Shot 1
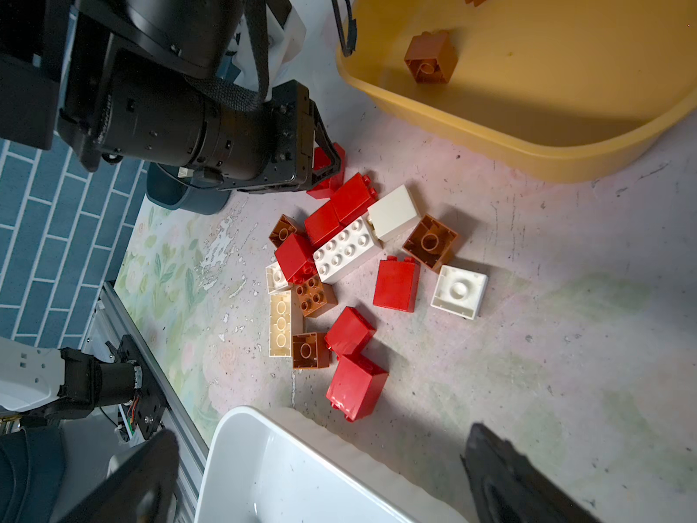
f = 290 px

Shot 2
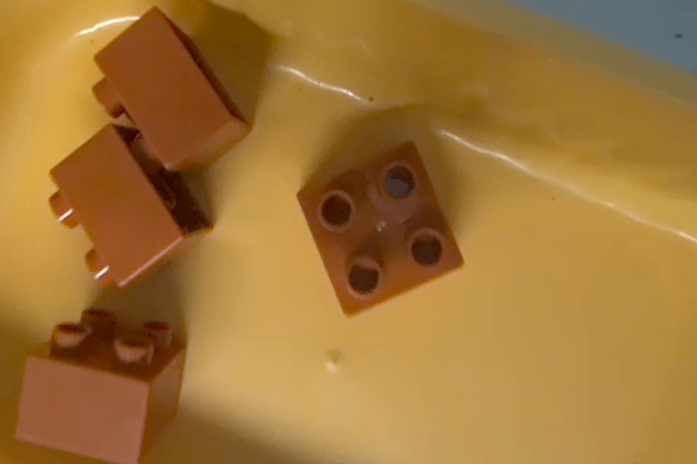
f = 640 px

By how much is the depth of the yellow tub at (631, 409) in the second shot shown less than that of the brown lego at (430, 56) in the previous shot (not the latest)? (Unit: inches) 2.7 in
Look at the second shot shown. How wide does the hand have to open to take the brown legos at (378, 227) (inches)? 1.3 in
